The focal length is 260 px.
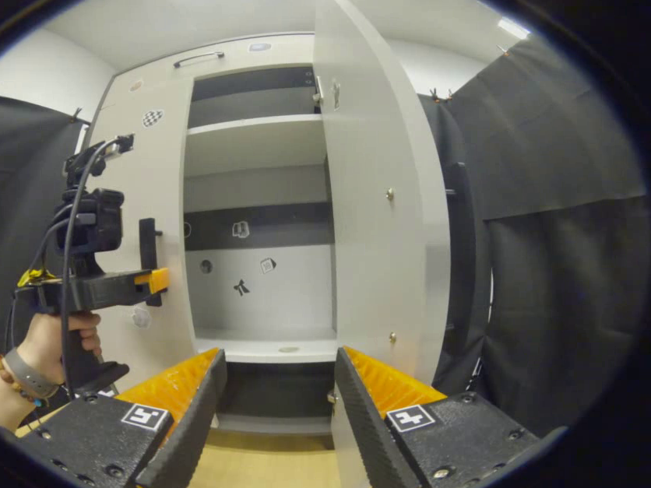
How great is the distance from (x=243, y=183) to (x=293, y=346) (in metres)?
0.249

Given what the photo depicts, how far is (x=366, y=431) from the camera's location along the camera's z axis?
6.4 centimetres

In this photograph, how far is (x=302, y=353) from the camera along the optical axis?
0.212 m

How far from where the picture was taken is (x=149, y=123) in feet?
0.531

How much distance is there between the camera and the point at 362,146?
10.2 centimetres

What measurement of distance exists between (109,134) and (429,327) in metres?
0.300

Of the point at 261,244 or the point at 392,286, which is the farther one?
the point at 261,244

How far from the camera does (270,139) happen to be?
237 mm

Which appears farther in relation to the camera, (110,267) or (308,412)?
(308,412)

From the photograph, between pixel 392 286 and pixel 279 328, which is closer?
pixel 392 286

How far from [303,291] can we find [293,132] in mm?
228

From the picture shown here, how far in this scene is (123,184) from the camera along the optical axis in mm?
159

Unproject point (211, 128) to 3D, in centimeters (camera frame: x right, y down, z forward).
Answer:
(-10.3, -12.9, 19.7)

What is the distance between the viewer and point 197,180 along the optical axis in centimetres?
31.6

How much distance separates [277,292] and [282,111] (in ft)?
0.935

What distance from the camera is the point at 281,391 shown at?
0.918 ft

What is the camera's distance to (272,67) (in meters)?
0.195

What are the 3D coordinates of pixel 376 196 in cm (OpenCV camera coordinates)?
(2.0, -2.1, 9.5)

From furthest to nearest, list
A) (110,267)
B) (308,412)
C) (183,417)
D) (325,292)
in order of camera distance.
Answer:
(325,292) → (308,412) → (110,267) → (183,417)

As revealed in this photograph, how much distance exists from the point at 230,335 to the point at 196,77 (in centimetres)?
35.3

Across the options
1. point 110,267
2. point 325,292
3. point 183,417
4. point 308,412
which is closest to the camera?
point 183,417

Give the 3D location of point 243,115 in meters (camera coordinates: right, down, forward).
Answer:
(-0.104, -0.205, 0.290)

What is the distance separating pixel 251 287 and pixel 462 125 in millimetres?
576
